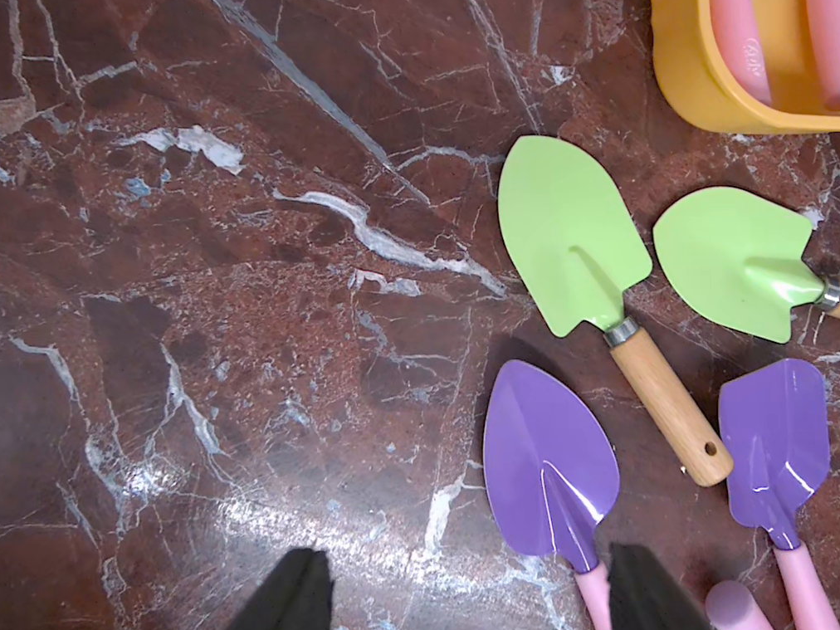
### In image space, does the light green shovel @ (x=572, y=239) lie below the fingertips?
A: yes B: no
B

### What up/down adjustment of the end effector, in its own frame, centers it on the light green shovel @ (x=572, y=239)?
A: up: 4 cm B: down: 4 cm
B

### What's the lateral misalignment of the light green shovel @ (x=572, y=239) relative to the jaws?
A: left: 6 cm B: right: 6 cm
B

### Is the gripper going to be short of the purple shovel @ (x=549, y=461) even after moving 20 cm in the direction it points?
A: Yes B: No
B

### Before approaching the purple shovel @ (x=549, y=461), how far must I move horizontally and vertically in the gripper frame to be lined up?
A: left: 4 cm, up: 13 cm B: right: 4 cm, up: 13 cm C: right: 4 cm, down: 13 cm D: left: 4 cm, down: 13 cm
C

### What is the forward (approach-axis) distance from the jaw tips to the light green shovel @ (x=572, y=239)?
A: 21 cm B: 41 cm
A

